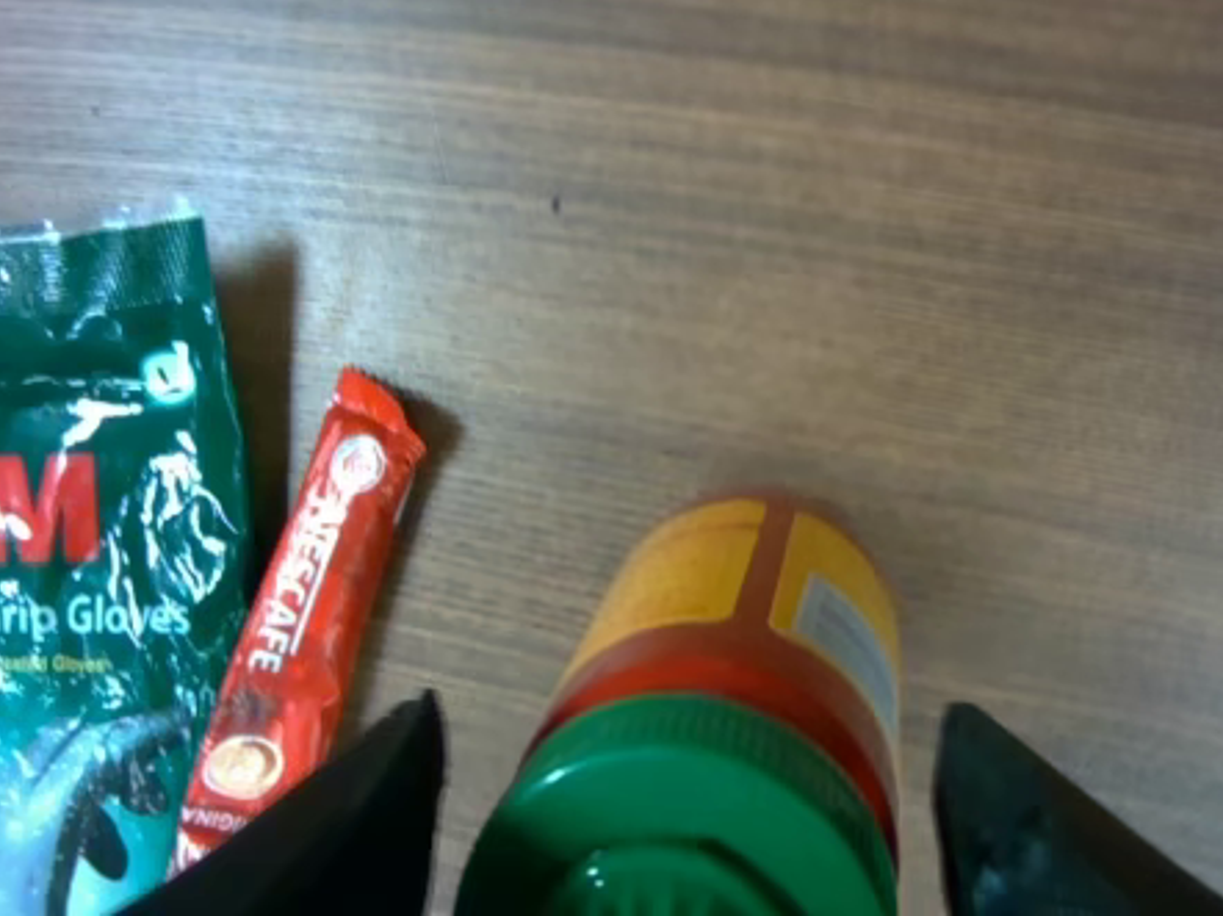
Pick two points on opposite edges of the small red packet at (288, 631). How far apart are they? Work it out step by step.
Real size ≈ 2.8 cm
Edge pixels: (249, 618), (356, 656)
Size in pixels = √((356 - 249)² + (656 - 618)²) = 114 px
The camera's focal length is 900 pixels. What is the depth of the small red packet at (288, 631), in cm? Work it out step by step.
Distance from the camera = focal length × real size / size in pixels = 900 × 2.8 / 114 = 22.1 cm
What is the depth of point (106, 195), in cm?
25.3
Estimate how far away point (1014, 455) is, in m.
0.220
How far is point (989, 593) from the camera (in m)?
0.221
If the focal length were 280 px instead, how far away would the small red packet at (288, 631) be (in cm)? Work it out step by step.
Distance from the camera = focal length × real size / size in pixels = 280 × 2.8 / 114 = 6.9 cm
